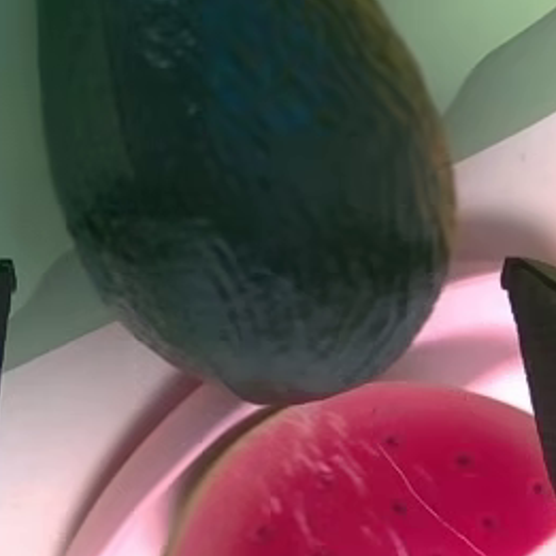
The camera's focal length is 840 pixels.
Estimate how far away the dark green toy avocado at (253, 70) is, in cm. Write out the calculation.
Real size ≈ 5.2 cm
Endpoints: (50, 156), (384, 16)
Size in the image = √((384 − 50)² + (156 − 16)²) = 362 px
Distance from the camera = focal length × real size ÷ size in the image = 840 × 5.2 ÷ 362 = 12.1 cm
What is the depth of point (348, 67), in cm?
11.2
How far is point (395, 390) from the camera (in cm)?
20.6
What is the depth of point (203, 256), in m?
0.115
